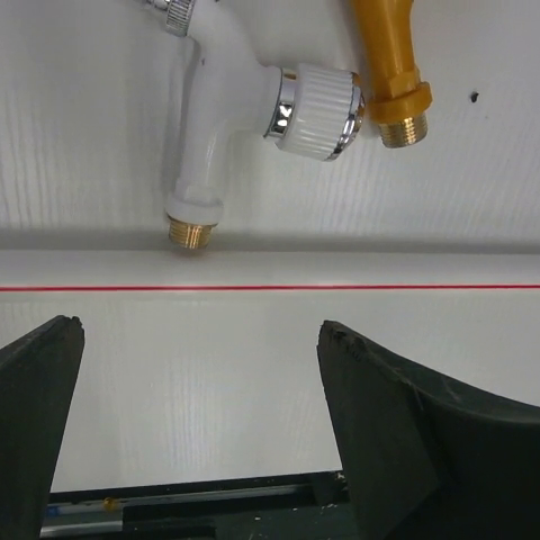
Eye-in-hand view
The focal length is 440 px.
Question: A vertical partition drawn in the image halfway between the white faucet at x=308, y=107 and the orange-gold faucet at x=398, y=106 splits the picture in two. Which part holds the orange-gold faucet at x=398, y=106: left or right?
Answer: right

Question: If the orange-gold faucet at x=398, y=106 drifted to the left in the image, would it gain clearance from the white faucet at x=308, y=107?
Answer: no

